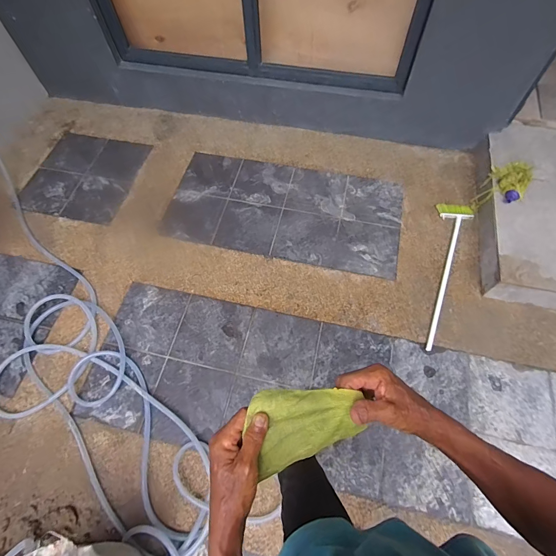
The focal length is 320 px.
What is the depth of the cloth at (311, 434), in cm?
41.6
